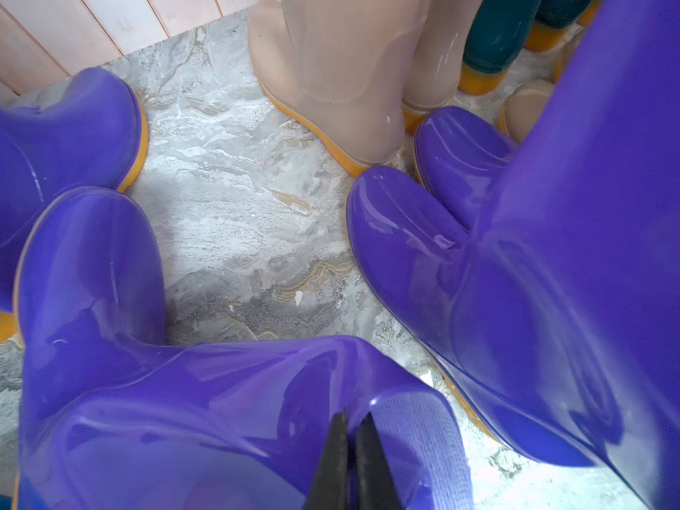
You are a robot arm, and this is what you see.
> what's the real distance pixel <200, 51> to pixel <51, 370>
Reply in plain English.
The 3D distance between pixel <200, 51> and pixel <51, 370> comes to 36.4 cm.
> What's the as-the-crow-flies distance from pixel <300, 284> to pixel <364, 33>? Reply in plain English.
Taking depth into account, pixel <300, 284> and pixel <364, 33> are 18.3 cm apart.
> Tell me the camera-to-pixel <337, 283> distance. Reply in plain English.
From where the picture was taken, pixel <337, 283> is about 26.2 cm away.
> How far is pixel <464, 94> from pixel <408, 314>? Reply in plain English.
The vector from pixel <464, 94> to pixel <408, 314> has a length of 24.7 cm.
